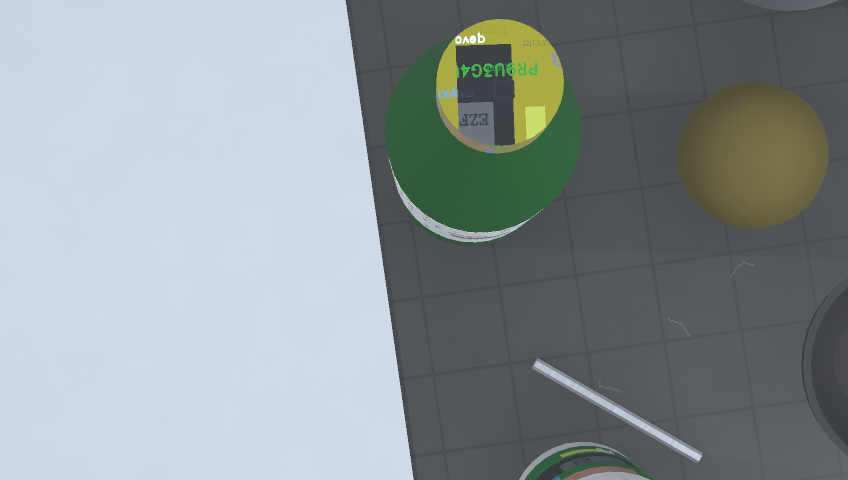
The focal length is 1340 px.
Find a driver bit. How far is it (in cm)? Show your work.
Location: (617, 410)
Edge pixels: (534, 362), (700, 458)
Span in the image = sqrt((700 - 534)^2 + (458 - 362)^2) = 192 px
Real span ≈ 7.7 cm
Depth = focal length * real span / span in the image = 1340 * 7.7 / 192 = 53.7 cm
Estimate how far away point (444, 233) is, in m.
0.480
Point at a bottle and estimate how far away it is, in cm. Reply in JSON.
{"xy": [482, 132], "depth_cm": 31.5}
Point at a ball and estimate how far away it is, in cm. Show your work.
Location: (752, 155)
Edge pixels: (677, 155), (828, 155)
Span in the image = 828 - 677 = 151 px
Real span ≈ 5.5 cm
Depth = focal length * real span / span in the image = 1340 * 5.5 / 151 = 48.8 cm
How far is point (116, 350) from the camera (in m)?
1.407
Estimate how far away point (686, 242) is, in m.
0.545
